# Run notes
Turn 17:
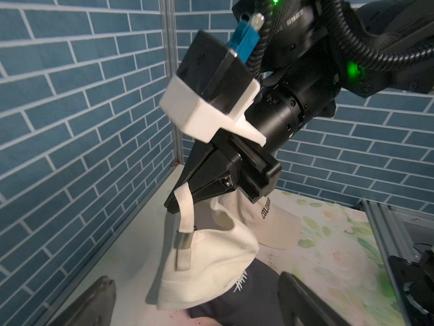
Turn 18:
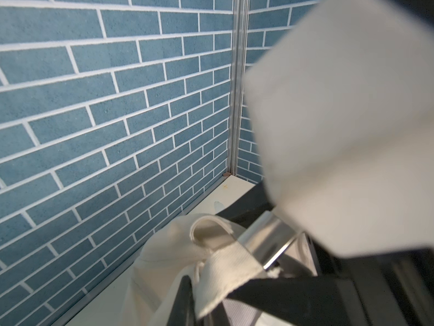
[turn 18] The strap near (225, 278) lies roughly 0.03m from the fingertips.
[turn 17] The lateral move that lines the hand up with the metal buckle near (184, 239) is 0.01m left.
